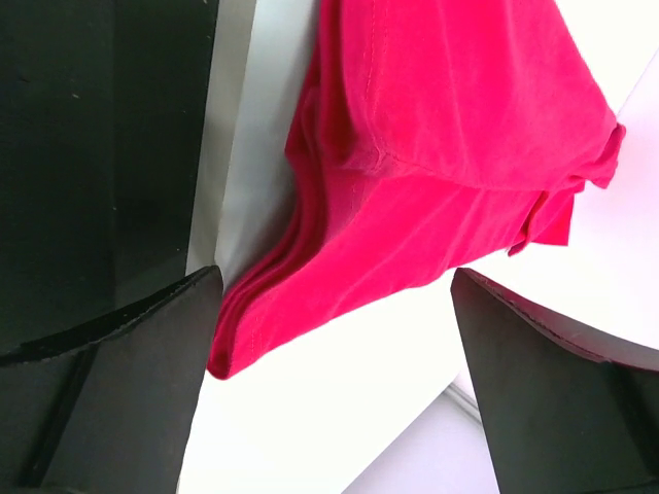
From where this photo was taken, how far away is the layered hem near 310,310?
A. 3.7 in
B. 7.8 in
B

hey which is further back, the point at 495,31 or the point at 344,143
A. the point at 495,31
B. the point at 344,143
A

Let me know the depth of the point at 590,272.
A. 26.2 in
B. 13.5 in
A

